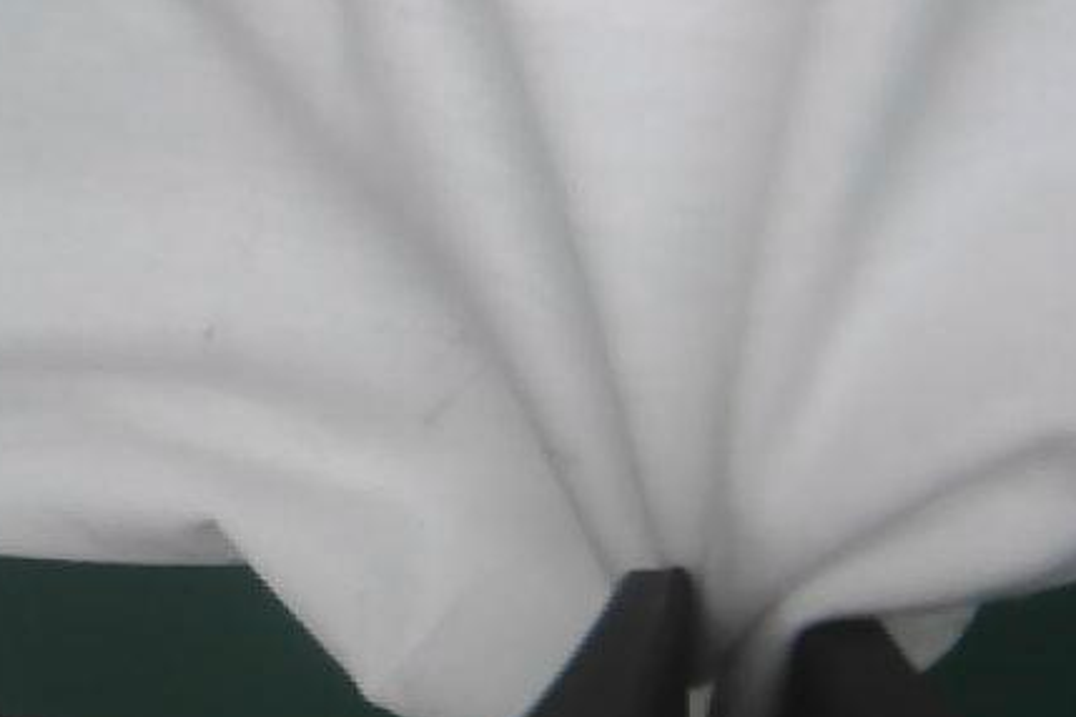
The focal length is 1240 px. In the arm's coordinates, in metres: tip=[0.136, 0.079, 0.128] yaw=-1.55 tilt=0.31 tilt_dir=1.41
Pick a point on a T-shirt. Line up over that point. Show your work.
T-shirt: at (623, 171)
Spot straight below the gripper: (735, 660)
Offset right in the image ~ -0.020 m
Offset up in the image ~ 0.044 m
Image right, in the arm's axes = (cos(yaw), sin(yaw)) = (cos(-1.55), sin(-1.55)) = (0.021, -1.000)
Image up, in the arm's axes = (-sin(yaw), cos(yaw)) = (1.000, 0.021)
Move = offset right * image right + offset up * image up = -0.020 * (0.021, -1.000) + 0.044 * (1.000, 0.021) = (0.044, 0.021) m
Target = tip + move = (0.136, 0.079) + (0.044, 0.021) = (0.180, 0.100) m
Length of the move = sqrt(0.044**2 + 0.021**2) = 0.049 m
Already lined up (within 0.02 m)? 0.049 >= 0.02, so no
